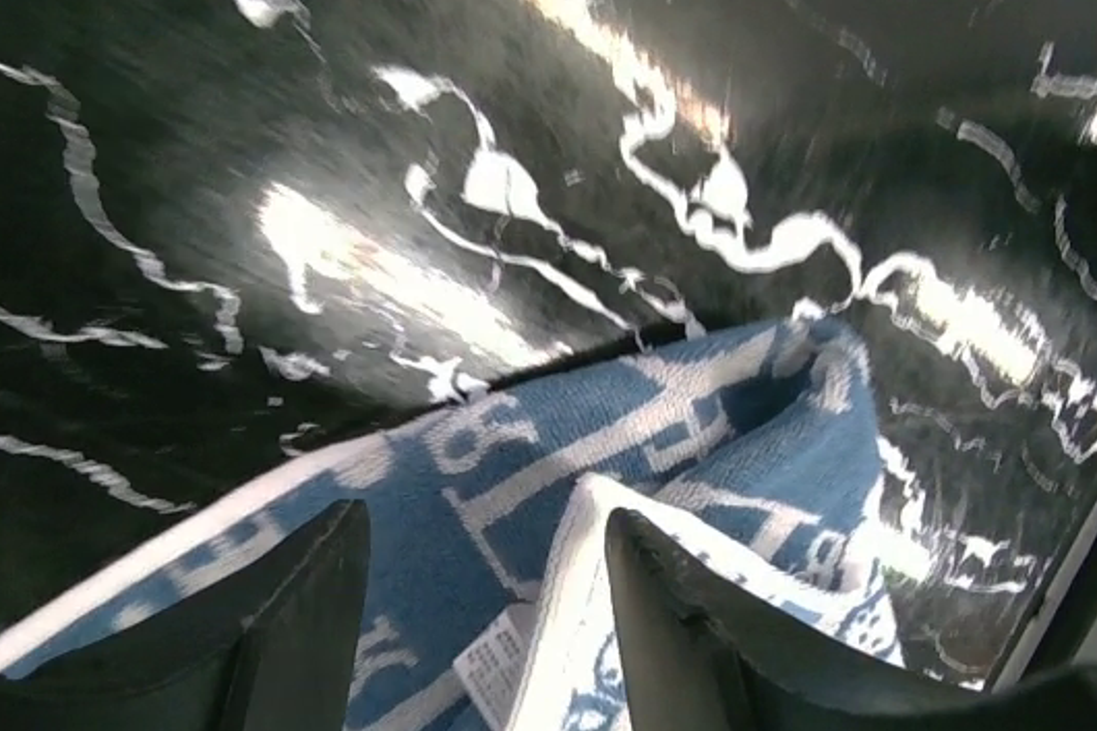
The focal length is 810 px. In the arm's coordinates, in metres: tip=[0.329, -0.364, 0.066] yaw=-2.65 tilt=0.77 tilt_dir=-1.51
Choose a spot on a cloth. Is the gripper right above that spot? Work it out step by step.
Cloth: pixel (735, 435)
Going straight down, the gripper lands at: (425, 479)
Offset right in the picture ≈ 0.082 m
Offset up in the picture ≈ 0.006 m
Picture right, in the arm's axes = (cos(yaw), sin(yaw)) = (cos(-2.65), sin(-2.65)) = (-0.882, -0.472)
Picture up, in the arm's axes = (-sin(yaw), cos(yaw)) = (0.472, -0.882)
Move = offset right · picture right + offset up · picture up = 0.082 · (-0.882, -0.472) + 0.006 · (0.472, -0.882) = (-0.069, -0.044) m
Goal = tip + move = (0.329, -0.364) + (-0.069, -0.044) = (0.260, -0.408) m
Distance to move = √((-0.069)² + (-0.044)²) = 0.082 m
Lined up (within 0.02 m)? 0.082 ≥ 0.02, so no
